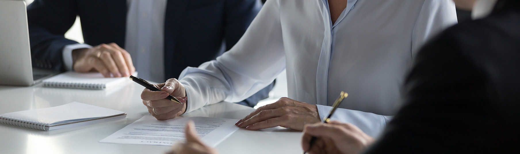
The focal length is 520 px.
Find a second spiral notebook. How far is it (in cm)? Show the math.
Location: (83, 80)
Edge pixels: (43, 81), (137, 73)
Apparent span = sqrt((137 - 43)^2 + (81 - 73)^2) = 94 px
Physical span: about 26.1 cm
Depth = focal length * physical span / apparent span = 520 * 26.1 / 94 = 144.4 cm
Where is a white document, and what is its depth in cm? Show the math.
Location: (173, 131)
Edge pixels: (99, 141), (238, 128)
Apparent span = sqrt((238 - 99)^2 + (141 - 128)^2) = 140 px
Physical span: about 26.4 cm
Depth = focal length * physical span / apparent span = 520 * 26.4 / 140 = 98.1 cm
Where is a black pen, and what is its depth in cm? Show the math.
Location: (152, 88)
Edge pixels: (130, 75), (181, 103)
Apparent span = sqrt((181 - 130)^2 + (103 - 75)^2) = 58 px
Physical span: about 12.1 cm
Depth = focal length * physical span / apparent span = 520 * 12.1 / 58 = 108.5 cm
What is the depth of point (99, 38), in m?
1.974
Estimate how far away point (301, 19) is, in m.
1.209
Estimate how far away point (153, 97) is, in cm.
106.7
